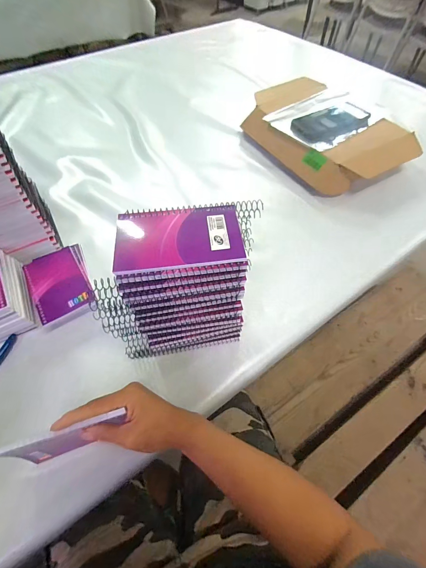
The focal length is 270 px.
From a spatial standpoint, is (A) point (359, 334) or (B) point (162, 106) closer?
(B) point (162, 106)

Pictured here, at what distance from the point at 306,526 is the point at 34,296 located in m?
0.450

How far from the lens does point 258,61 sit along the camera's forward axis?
93.2cm

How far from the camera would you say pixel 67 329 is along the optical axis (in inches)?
16.28

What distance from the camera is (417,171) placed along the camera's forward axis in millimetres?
605

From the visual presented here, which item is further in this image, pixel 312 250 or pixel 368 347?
pixel 368 347

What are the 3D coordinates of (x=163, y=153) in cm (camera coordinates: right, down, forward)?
(-12.7, -33.5, 70.1)

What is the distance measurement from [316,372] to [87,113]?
1.139 meters

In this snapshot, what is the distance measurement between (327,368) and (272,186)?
72.5 cm

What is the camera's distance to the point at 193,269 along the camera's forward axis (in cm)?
26.8

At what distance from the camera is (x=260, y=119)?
669 millimetres

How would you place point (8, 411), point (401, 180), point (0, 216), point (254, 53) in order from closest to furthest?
point (8, 411), point (0, 216), point (401, 180), point (254, 53)

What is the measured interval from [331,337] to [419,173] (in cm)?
63.9

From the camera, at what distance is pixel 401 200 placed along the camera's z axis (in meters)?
0.563

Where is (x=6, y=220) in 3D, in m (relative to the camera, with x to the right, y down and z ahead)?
(-0.319, -0.098, 0.422)

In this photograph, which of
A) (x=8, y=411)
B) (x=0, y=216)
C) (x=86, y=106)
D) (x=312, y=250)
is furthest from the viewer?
(x=86, y=106)

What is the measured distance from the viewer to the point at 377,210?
557 millimetres

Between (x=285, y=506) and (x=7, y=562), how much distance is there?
298mm

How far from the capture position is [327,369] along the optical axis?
39.91 inches

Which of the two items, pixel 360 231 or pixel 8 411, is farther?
pixel 360 231

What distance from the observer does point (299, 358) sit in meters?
1.017

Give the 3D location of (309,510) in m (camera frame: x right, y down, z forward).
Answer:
(0.097, 0.227, 0.275)

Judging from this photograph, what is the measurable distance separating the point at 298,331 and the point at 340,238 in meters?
0.227
